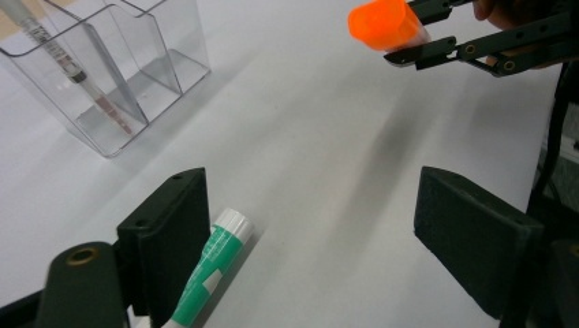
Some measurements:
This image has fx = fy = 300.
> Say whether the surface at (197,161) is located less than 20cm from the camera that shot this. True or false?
False.
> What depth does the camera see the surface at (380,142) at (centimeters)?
25.5
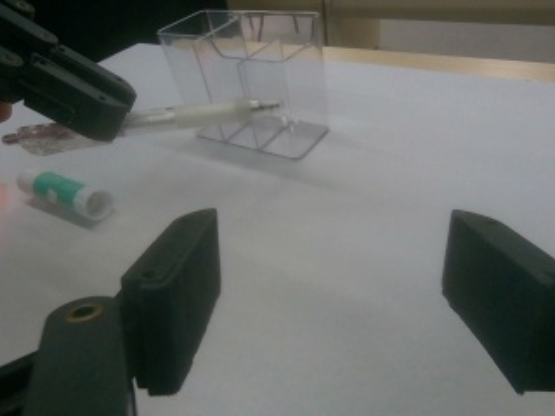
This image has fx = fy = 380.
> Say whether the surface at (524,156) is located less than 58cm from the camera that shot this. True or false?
True.
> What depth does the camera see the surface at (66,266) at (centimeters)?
27.4
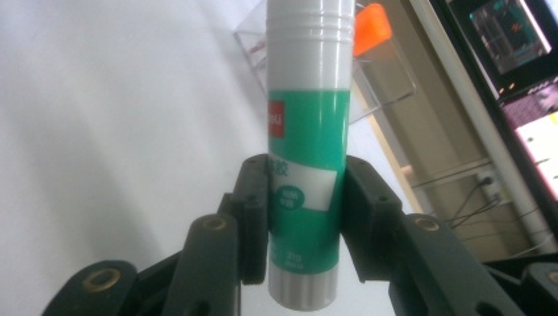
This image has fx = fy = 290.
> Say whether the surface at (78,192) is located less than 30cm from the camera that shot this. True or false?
True.
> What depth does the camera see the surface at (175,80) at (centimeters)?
19.2
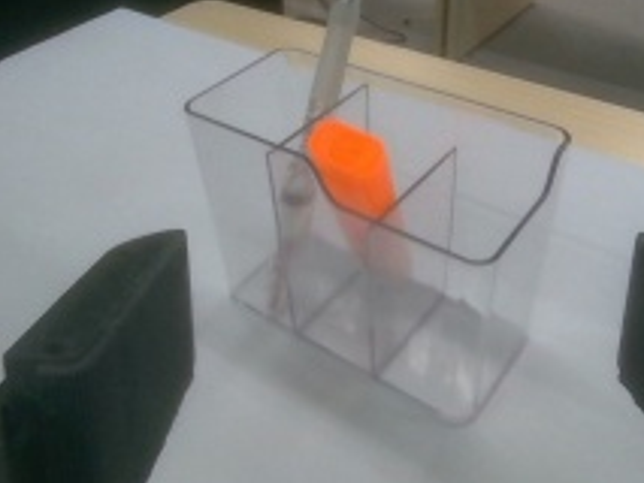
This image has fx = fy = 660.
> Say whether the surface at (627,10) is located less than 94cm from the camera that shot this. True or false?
False.
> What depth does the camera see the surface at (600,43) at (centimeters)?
195.8
